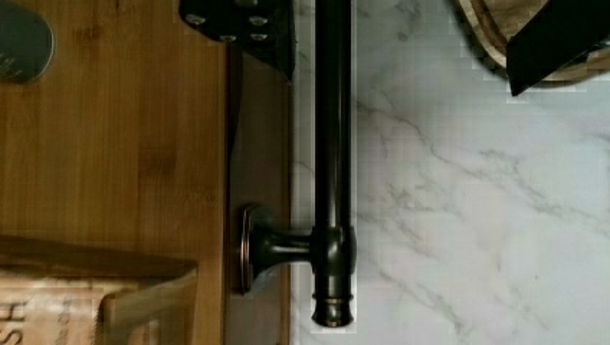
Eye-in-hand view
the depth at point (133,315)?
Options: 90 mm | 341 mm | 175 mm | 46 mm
175 mm
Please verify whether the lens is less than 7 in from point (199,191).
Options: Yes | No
No
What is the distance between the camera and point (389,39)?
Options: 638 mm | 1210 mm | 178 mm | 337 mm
337 mm
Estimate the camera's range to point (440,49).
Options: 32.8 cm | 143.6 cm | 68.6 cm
32.8 cm
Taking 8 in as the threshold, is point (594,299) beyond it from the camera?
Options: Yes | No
Yes
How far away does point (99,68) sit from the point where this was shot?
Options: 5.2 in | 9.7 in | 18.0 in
9.7 in
